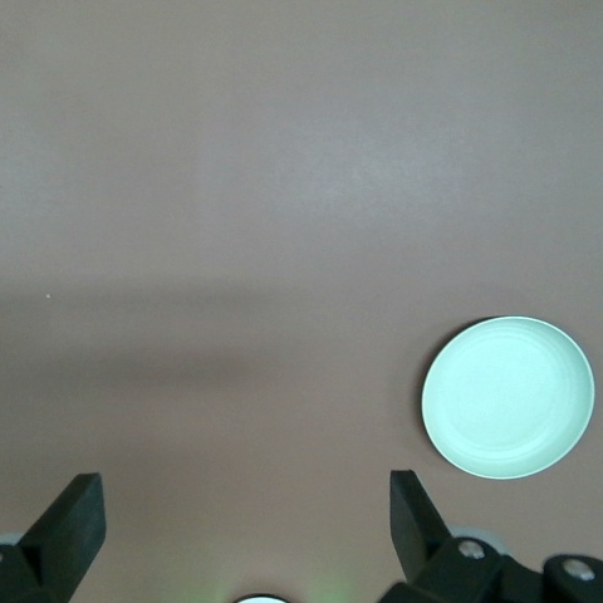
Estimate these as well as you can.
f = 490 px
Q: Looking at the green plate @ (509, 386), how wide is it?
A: Approx. 22.6 centimeters.
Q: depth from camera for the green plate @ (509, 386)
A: Approx. 64.9 centimeters.
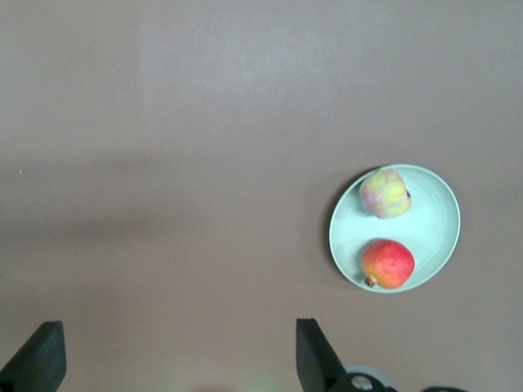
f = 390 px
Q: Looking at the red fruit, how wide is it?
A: Approx. 7.6 centimeters.
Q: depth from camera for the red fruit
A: Approx. 61.7 centimeters.
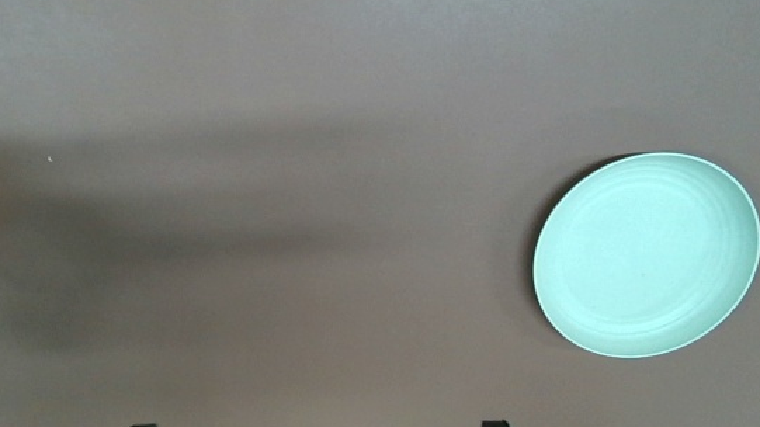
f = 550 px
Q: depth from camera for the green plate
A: Approx. 56.2 centimeters.
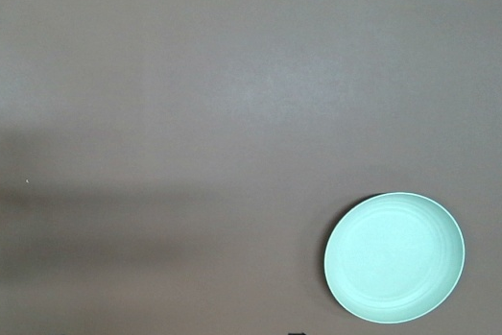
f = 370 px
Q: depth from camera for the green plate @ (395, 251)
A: Approx. 61.6 centimeters.
